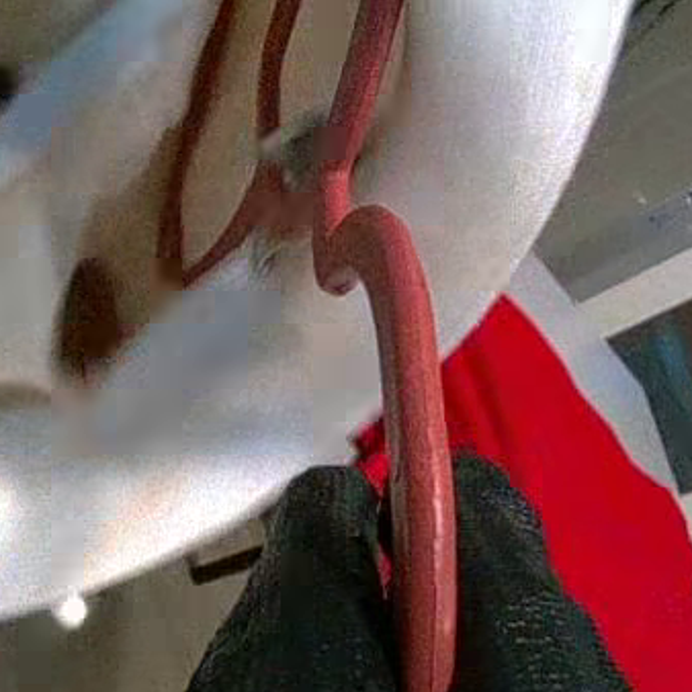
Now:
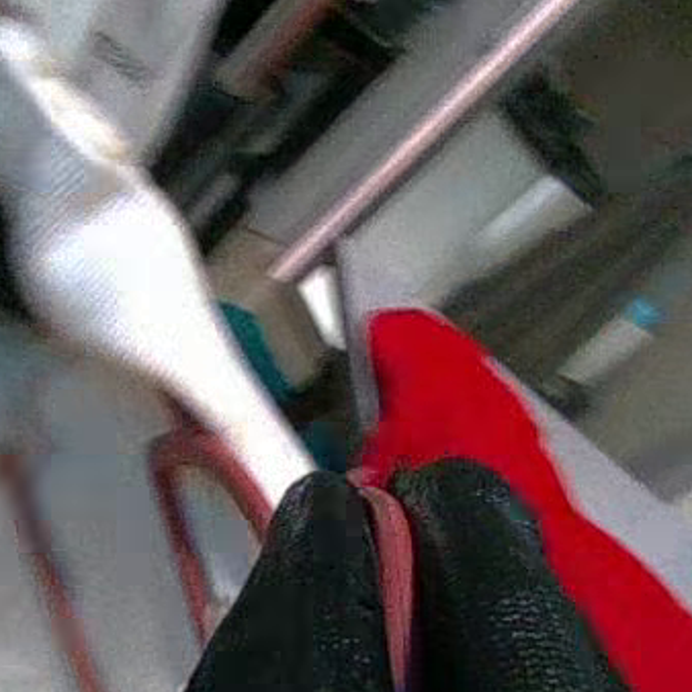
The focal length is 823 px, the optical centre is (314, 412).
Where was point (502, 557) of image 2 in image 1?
on the gripper
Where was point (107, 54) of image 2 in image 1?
out of view
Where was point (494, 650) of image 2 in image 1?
on the gripper
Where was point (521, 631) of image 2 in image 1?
on the gripper
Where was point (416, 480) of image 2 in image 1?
on the gripper
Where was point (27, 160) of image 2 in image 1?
out of view
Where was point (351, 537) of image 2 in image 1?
on the gripper
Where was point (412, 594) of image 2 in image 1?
on the gripper
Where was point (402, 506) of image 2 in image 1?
on the gripper
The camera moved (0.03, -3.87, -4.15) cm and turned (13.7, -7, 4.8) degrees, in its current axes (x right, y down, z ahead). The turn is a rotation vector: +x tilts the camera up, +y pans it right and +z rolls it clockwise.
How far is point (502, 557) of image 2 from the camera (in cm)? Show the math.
Same point in image 1: it moves with the camera, so can't triangulate
Estimated depth ≈ 7.0 cm
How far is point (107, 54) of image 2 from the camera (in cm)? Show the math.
Same point in image 1: out of view, so can't triangulate
Estimated depth ≈ 62.0 cm
